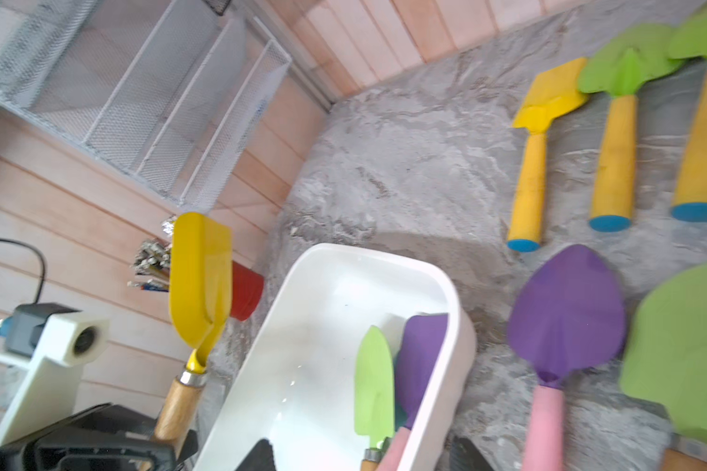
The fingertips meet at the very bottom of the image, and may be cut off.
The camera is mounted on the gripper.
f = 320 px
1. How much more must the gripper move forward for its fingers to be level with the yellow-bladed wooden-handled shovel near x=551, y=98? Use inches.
About 10.6 inches.
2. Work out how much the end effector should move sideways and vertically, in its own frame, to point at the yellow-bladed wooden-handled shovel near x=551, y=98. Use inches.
Right 6.7 inches, up 3.7 inches.
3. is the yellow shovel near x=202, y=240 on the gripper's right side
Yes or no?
No.
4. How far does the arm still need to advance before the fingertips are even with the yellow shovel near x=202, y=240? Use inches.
About 5.4 inches.
